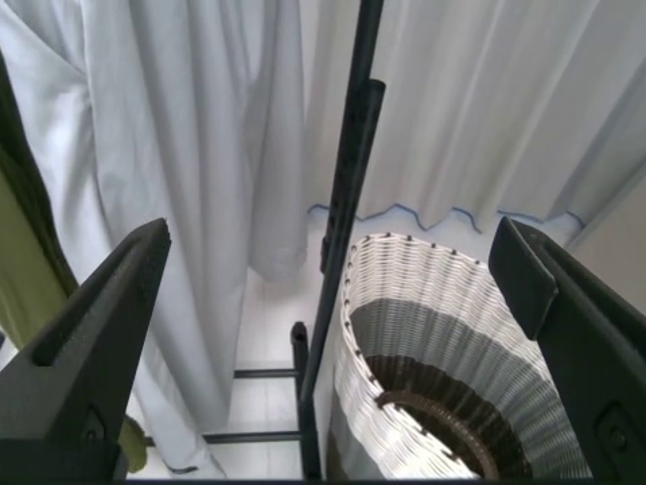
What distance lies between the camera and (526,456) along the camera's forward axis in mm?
771

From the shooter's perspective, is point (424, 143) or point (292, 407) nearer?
point (292, 407)

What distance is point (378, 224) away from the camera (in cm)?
145.4

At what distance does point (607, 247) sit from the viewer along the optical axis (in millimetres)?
1277

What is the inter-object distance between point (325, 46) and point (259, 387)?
2.660 feet

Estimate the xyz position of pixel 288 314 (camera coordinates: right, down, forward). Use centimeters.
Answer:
(-9.2, 18.9, 114.3)

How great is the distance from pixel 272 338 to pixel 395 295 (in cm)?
39.2

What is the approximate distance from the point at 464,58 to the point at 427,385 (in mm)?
791

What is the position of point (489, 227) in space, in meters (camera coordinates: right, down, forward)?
(0.559, -0.053, 1.491)

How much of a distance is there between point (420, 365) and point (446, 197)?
65.5 cm

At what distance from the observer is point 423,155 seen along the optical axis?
1307 mm

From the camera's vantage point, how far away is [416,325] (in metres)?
0.858

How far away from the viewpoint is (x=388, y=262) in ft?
2.590

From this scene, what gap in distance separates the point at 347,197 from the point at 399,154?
0.807m

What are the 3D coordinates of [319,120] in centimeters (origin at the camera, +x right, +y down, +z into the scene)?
(-1.0, -32.9, 116.5)

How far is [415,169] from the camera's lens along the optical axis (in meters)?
1.349

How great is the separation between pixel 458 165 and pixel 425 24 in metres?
0.431

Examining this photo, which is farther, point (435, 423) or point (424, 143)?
point (424, 143)

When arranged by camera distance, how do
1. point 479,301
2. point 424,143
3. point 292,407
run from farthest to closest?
point 424,143, point 292,407, point 479,301

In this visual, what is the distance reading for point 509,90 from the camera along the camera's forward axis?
118.5cm

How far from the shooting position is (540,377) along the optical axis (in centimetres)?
72.9

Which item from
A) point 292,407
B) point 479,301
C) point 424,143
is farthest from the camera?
point 424,143

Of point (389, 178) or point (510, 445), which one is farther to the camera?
point (389, 178)
